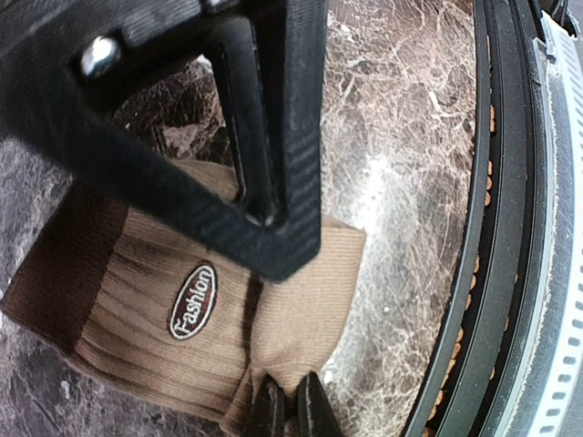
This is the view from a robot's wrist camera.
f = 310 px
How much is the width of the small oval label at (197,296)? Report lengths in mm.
13 millimeters.
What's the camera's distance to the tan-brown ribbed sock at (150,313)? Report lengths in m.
0.097 meters.
